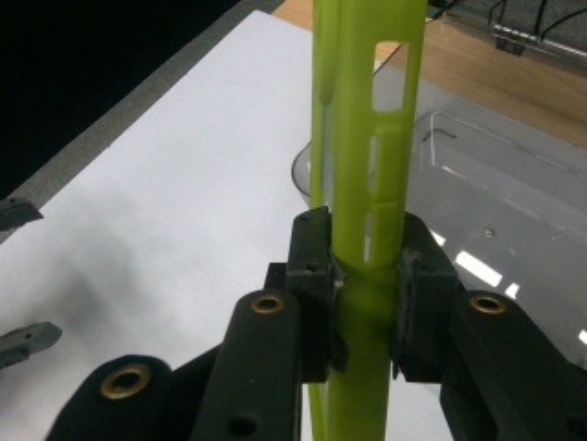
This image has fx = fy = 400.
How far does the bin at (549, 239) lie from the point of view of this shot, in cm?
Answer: Maybe 28.8 centimeters.
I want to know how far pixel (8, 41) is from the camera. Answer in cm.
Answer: The depth is 100.0 centimeters.
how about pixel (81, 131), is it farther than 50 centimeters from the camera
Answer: Yes
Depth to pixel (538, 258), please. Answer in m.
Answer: About 0.285 meters from the camera.
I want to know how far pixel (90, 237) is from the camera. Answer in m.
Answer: Roughly 0.414 meters.
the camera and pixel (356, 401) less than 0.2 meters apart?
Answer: Yes
